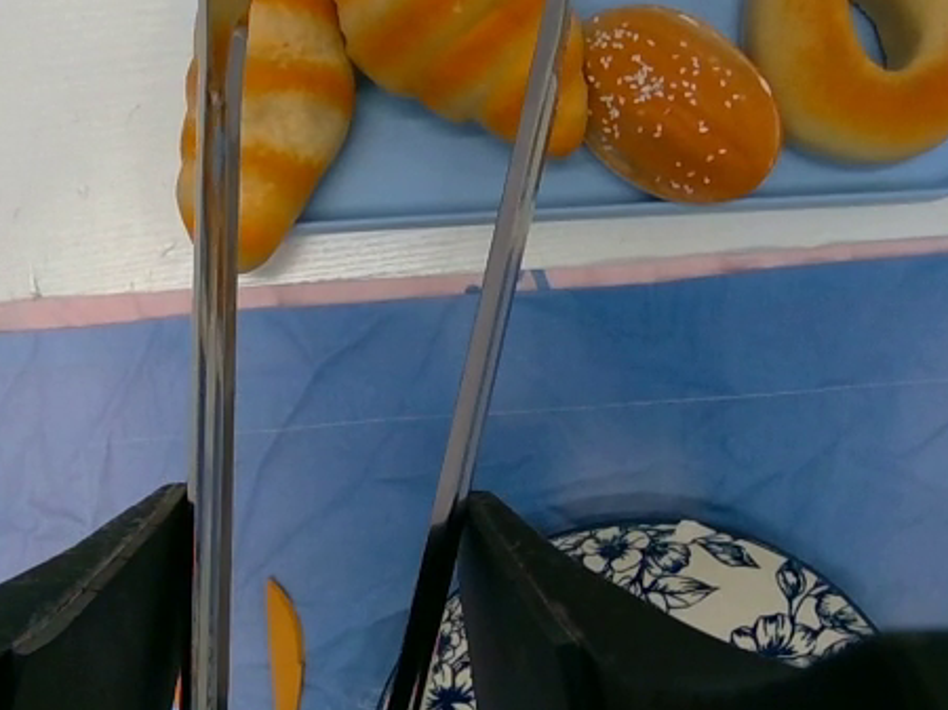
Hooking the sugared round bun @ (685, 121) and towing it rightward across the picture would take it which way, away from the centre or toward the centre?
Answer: away from the centre
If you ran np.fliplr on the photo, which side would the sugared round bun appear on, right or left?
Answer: left
